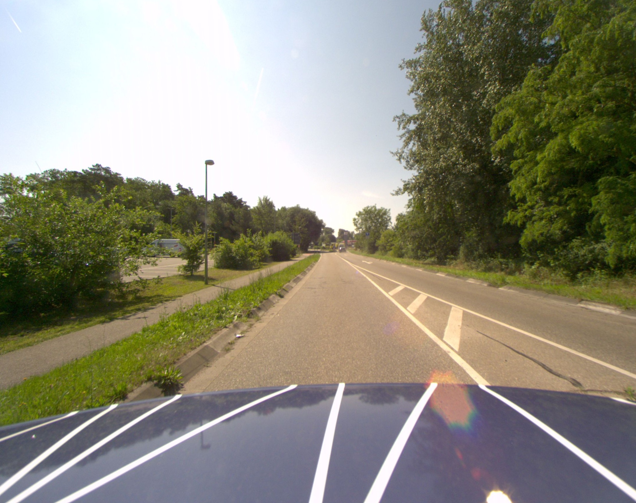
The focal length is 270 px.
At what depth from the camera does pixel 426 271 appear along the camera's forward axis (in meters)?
16.4

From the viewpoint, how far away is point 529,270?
38.4 ft

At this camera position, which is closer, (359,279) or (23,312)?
(23,312)

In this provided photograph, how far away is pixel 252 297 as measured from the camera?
27.5 feet

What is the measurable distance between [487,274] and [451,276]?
5.84ft

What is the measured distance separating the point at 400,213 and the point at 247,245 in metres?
41.4

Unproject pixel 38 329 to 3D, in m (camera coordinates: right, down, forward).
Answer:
(-7.01, 1.98, 7.66)

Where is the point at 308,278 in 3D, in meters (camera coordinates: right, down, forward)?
(-0.42, 1.45, 15.06)

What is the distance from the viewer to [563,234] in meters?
13.3

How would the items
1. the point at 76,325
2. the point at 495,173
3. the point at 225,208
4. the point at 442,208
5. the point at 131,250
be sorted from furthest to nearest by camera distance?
the point at 225,208 > the point at 442,208 > the point at 495,173 > the point at 131,250 > the point at 76,325

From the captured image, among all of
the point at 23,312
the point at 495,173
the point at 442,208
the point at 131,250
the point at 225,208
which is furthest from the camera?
the point at 225,208

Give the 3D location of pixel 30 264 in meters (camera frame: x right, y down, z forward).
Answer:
(-7.48, 0.35, 7.93)

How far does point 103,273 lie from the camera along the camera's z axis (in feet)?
32.0

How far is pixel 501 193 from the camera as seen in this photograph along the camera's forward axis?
17.0 m

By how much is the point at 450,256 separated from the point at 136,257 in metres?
20.0

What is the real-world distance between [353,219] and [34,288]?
52.2m

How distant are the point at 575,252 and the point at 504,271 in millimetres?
3297

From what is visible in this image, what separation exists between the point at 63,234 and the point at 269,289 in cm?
644

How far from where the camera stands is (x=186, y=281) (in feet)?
51.7

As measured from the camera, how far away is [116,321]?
770 centimetres

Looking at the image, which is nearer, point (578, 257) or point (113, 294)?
point (113, 294)

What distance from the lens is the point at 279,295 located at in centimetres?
881

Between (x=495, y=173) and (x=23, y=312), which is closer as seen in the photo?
(x=23, y=312)
